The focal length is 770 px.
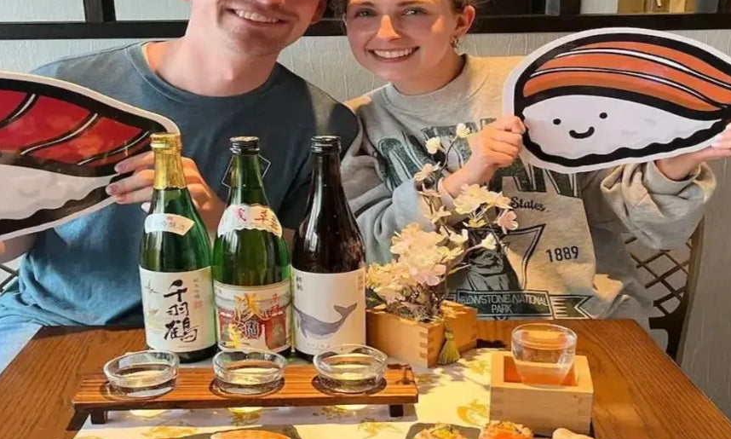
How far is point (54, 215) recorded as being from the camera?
109 centimetres

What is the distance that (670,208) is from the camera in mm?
1299

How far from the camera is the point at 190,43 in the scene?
135cm

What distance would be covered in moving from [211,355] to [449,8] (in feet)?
2.32

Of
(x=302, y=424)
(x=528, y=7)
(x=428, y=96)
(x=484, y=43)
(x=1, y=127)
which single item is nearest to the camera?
(x=302, y=424)

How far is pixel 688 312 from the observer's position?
4.96ft

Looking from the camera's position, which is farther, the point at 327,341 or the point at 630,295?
the point at 630,295

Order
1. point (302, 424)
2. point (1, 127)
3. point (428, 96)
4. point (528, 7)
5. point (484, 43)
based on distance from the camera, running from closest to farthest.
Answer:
point (302, 424) → point (1, 127) → point (428, 96) → point (484, 43) → point (528, 7)

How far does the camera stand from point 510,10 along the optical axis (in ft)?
13.7

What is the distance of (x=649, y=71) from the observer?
46.3 inches

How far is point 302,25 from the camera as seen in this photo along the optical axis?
1.32 meters

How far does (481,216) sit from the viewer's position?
98 cm

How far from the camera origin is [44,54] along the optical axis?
163 cm

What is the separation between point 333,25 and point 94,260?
0.70m

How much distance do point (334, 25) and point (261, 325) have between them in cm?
88

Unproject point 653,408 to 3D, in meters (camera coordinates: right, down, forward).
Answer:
(0.34, 0.22, 0.92)

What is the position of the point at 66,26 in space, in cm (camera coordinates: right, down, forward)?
(-63, -40, 160)

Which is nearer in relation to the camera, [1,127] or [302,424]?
[302,424]

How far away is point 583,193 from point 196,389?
850 millimetres

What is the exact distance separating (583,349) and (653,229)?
37 centimetres

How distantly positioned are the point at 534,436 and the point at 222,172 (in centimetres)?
75

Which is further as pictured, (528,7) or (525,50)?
(528,7)

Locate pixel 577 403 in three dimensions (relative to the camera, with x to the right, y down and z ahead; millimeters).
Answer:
(233, 203, 851)
